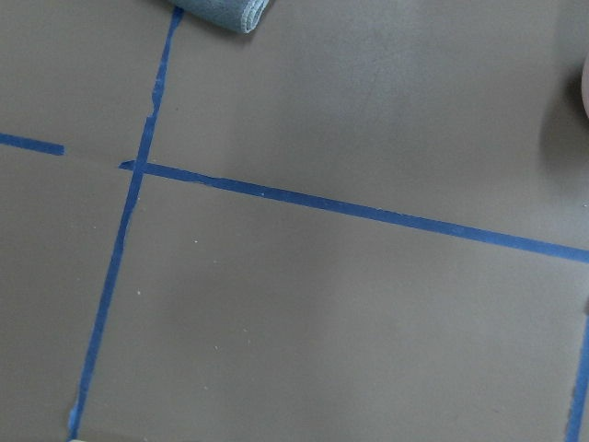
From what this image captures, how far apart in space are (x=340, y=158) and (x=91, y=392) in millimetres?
295

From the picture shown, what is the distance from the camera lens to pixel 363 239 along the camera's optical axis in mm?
362

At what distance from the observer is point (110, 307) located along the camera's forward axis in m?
0.371

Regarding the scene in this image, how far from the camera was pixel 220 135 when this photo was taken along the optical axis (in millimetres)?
376

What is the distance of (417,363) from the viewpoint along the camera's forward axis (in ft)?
1.153

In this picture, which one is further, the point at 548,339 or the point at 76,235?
the point at 76,235

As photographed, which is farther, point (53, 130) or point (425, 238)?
point (53, 130)

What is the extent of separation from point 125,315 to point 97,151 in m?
0.148

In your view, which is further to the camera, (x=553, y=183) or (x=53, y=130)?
(x=53, y=130)

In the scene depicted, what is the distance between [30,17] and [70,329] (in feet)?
0.952

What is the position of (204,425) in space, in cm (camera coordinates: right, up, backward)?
(-7.7, -17.4, -35.8)

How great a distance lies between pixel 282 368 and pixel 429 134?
0.770ft

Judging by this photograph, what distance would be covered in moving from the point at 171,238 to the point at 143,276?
0.135 ft

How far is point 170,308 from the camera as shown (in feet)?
1.207

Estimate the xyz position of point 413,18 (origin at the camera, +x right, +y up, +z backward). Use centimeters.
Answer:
(10.4, 17.6, -37.4)

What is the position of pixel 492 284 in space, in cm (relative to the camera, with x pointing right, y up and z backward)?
(16.3, -5.3, -35.2)

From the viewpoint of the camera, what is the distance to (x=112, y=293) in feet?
1.220

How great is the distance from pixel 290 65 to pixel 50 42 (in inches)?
8.87

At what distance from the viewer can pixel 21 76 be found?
1.287 ft

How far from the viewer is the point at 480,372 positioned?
348mm

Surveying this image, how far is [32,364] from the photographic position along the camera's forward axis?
37.2 cm
